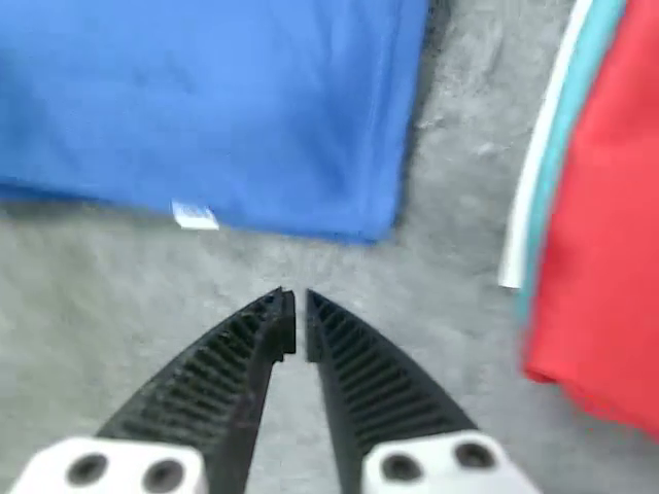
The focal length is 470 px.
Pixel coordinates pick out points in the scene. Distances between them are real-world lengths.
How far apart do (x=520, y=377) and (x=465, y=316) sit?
0.115ft

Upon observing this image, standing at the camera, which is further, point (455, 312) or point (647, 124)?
point (455, 312)

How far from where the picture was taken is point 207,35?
0.196 m

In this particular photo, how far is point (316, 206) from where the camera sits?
19.8cm

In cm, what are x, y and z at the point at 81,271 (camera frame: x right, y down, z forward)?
(-10.7, 1.4, 20.9)

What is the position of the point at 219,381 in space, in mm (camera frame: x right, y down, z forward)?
(-21, 29, 96)

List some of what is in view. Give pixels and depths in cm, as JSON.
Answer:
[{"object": "red shirt", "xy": [608, 258], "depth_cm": 15.6}, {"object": "blue shirt", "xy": [207, 103], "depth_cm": 19.8}]

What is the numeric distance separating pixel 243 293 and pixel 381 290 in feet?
0.199

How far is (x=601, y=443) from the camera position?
20.3 cm

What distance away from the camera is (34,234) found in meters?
0.208

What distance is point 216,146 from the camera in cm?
19.9

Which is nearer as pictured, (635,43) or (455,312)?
(635,43)

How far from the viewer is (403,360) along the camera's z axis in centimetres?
10.4

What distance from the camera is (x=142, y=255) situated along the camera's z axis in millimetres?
207

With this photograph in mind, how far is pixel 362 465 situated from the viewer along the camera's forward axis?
0.256 ft

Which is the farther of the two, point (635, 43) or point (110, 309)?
point (110, 309)

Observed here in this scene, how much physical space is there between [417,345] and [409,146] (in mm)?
86

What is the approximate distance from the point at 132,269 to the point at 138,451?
0.474ft
